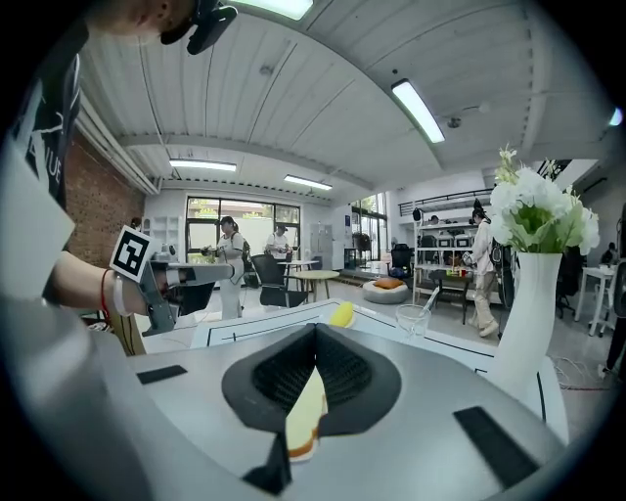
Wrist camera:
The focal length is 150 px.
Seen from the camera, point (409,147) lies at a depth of 2115 millimeters.
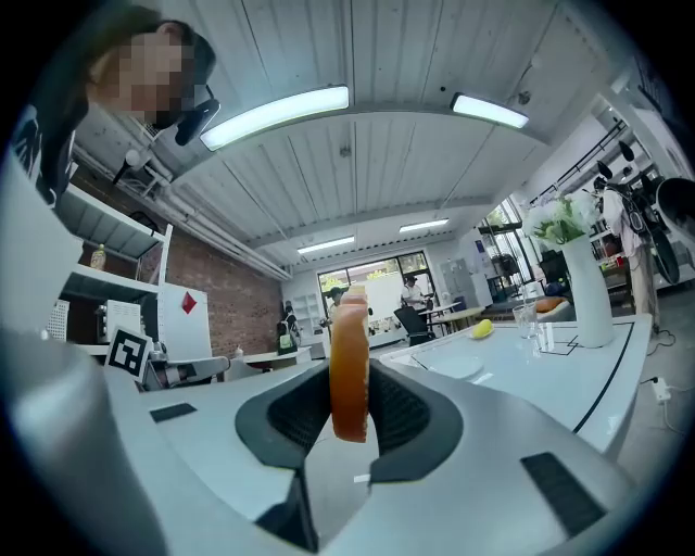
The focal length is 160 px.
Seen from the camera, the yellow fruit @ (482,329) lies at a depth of 560 millimeters.
